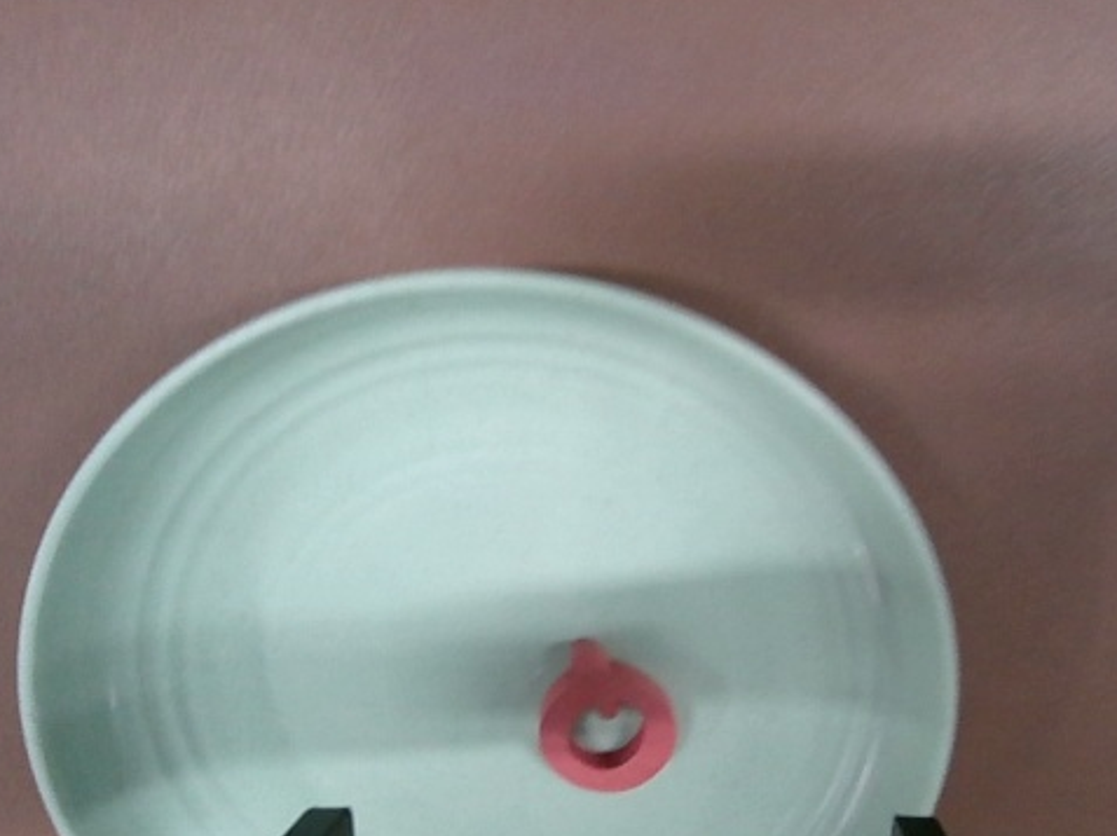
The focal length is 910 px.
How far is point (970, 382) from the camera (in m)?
0.205
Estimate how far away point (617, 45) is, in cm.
17.7
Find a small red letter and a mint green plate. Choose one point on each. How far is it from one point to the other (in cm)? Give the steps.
Small red letter: at (605, 734), depth ≈ 22.7 cm
Mint green plate: at (394, 483), depth ≈ 20.2 cm
Difference in the image plane ≈ 7.6 cm
Depth difference = 22.7 − 20.2 = 2.5 cm
Straight-line distance = √(difference in the image plane² + depth difference²) = √(7.6² + 2.5²) = 8.0 cm
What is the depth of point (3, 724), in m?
0.217
